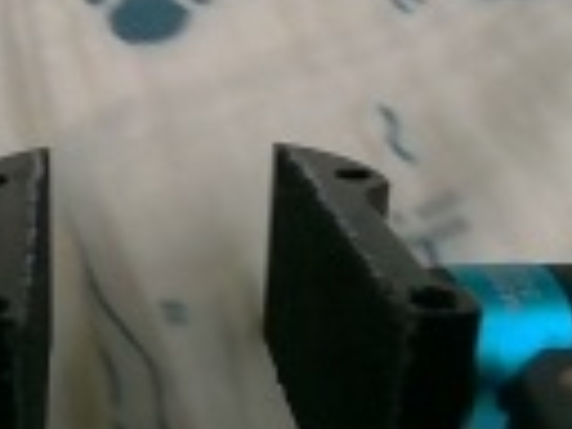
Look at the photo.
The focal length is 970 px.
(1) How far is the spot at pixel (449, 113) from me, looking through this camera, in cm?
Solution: About 13.4 cm
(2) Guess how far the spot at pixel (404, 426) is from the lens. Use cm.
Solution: About 7.6 cm
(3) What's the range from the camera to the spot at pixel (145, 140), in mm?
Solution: About 129 mm
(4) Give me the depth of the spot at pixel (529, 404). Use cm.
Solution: About 7.3 cm
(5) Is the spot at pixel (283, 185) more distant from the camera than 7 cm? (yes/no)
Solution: Yes
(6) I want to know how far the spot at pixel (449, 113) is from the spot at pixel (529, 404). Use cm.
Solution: About 6.6 cm
